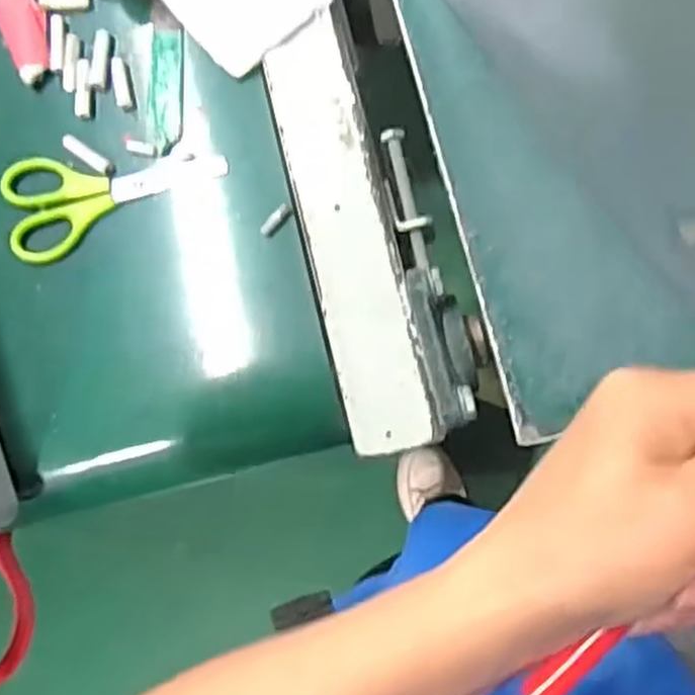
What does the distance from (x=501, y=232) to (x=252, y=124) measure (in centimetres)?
15.8

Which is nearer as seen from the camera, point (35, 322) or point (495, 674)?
point (495, 674)

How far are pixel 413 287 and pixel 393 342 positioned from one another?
3.3cm

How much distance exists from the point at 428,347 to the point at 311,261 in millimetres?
82

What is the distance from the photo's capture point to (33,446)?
47.3cm

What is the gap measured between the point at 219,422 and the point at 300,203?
5.32 inches

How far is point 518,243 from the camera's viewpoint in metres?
0.45

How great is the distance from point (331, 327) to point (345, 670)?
9.36 inches

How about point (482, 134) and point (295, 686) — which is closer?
point (295, 686)

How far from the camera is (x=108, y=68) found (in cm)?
47.8

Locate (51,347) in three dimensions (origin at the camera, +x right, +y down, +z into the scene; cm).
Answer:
(-17.1, -0.2, 47.8)

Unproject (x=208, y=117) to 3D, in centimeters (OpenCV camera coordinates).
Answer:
(-8.1, -13.7, 47.3)

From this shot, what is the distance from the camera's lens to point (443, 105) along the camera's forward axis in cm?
46.3

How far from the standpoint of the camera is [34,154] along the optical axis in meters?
0.48

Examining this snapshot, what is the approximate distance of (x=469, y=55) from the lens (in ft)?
1.50

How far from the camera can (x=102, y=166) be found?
0.47 metres

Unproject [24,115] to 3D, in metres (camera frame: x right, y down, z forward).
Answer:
(-0.194, -0.141, 0.489)

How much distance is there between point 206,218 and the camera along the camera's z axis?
0.47 metres

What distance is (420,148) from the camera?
46.8 cm

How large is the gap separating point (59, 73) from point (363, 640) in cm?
39.2

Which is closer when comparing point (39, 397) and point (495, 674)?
point (495, 674)
